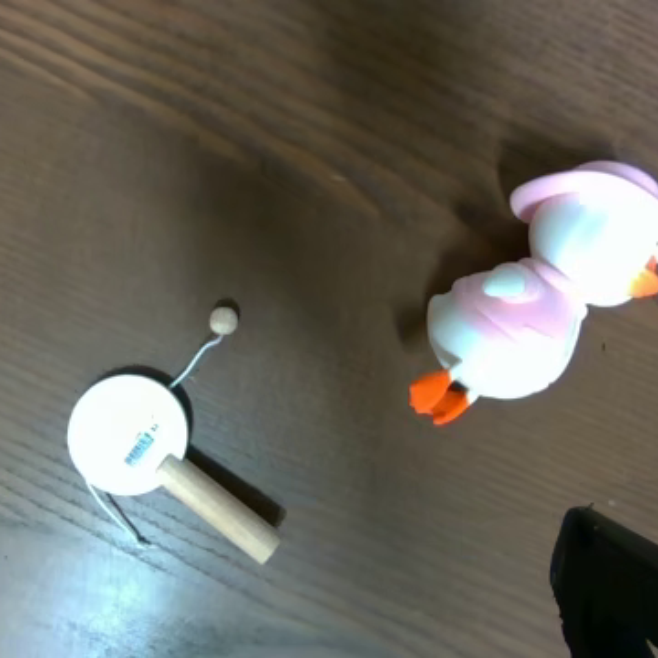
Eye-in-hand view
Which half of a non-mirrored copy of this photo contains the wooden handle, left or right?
Left.
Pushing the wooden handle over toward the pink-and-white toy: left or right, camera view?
Right.
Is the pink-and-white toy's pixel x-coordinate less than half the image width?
No.
